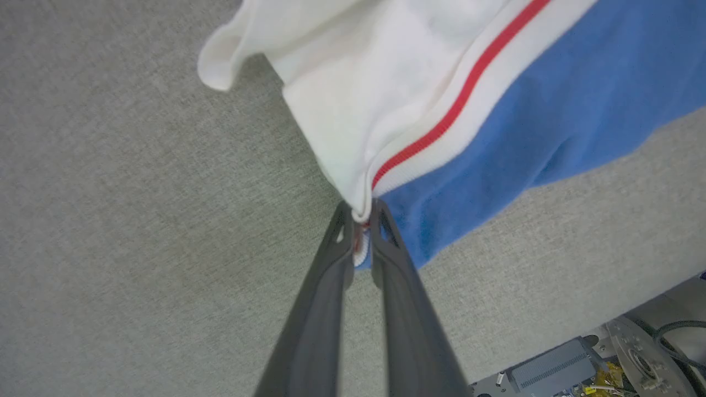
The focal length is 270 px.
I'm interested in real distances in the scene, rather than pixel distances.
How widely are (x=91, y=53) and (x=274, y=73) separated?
7.5cm

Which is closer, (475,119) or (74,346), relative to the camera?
(475,119)

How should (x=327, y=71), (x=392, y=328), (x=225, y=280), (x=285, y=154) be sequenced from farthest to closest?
1. (x=225, y=280)
2. (x=285, y=154)
3. (x=327, y=71)
4. (x=392, y=328)

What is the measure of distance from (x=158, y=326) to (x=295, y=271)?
0.086 meters

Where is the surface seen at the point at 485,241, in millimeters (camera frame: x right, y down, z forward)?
(62, 24, 122)

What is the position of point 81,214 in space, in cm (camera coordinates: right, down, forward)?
(-12.8, 1.2, 12.3)

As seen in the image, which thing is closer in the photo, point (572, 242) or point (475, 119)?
point (475, 119)

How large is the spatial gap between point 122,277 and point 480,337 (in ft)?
0.627

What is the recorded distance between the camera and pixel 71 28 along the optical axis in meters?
0.099

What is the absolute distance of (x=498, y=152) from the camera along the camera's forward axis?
0.106 metres

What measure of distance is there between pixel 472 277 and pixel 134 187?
161mm

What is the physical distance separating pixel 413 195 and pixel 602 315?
0.133 meters

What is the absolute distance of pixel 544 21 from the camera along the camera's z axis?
0.089 meters

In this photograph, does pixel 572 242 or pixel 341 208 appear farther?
pixel 572 242

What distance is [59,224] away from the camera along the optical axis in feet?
0.410

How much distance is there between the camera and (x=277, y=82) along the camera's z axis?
10.1 cm

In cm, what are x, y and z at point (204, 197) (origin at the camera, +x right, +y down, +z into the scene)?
(-6.4, 0.3, 11.7)

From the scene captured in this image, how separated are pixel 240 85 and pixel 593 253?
0.579 feet

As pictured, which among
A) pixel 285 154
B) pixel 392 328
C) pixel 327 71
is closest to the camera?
pixel 392 328

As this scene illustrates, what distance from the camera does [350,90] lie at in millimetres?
89

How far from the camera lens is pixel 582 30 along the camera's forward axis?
91 millimetres

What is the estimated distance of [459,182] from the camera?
110 mm

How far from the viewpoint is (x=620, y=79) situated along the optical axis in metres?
0.095
